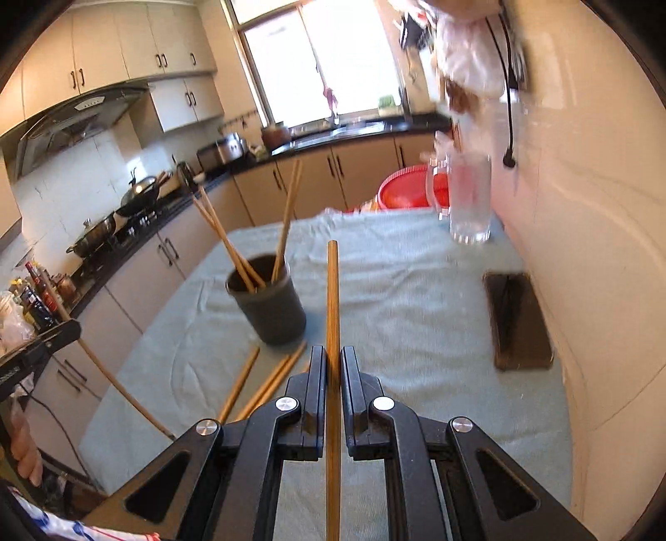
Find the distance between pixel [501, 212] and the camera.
64.1 centimeters, roughly.

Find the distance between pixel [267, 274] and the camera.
33.4 centimeters, roughly.

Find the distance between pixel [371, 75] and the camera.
138.9 centimeters, roughly.

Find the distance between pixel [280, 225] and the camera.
65.1 centimeters, roughly.

